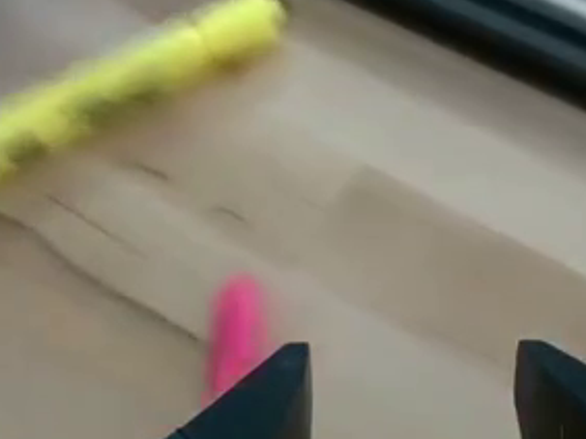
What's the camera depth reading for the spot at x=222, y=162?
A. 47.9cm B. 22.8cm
B

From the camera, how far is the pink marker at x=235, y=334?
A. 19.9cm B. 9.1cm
A

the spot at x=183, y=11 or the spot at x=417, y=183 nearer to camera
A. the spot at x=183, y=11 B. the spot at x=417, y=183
B

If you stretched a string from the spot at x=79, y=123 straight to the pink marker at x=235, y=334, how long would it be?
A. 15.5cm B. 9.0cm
B

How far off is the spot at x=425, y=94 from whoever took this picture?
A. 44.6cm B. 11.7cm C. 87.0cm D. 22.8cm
D

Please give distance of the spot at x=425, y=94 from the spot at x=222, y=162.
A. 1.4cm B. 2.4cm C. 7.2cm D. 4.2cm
C

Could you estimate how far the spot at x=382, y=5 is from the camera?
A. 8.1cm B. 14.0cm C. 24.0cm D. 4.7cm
C

